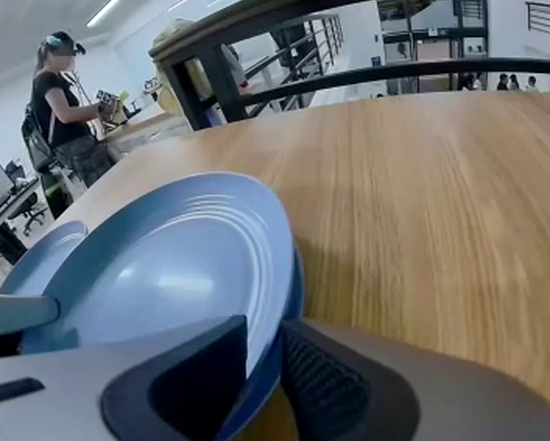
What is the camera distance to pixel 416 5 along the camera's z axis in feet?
12.266

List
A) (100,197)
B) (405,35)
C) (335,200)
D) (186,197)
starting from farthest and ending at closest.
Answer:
(405,35)
(100,197)
(335,200)
(186,197)

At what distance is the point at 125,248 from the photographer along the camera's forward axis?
209 millimetres

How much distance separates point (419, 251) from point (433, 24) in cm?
718.9

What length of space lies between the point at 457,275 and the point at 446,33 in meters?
7.366

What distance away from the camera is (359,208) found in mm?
220

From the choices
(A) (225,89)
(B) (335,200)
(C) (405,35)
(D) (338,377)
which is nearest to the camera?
(D) (338,377)

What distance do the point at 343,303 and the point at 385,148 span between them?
0.209 meters

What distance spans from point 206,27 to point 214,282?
604mm

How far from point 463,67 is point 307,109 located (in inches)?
15.04

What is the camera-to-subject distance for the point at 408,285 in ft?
0.503

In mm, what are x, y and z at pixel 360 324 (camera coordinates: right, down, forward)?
(57, 70, 147)

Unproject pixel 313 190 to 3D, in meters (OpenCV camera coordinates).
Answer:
(0.044, -0.033, 0.258)

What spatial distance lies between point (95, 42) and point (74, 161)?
5.416m

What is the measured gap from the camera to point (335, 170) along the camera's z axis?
10.79 inches

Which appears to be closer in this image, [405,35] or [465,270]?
[465,270]

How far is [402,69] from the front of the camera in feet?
1.429

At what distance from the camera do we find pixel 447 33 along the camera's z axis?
4.022 meters

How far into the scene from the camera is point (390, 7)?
3995 millimetres

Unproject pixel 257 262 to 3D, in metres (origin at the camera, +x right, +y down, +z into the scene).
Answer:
(-0.011, 0.027, 0.150)

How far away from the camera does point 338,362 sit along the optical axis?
6.8 cm

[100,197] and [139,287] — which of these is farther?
[100,197]

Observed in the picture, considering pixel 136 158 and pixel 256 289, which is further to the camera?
pixel 136 158
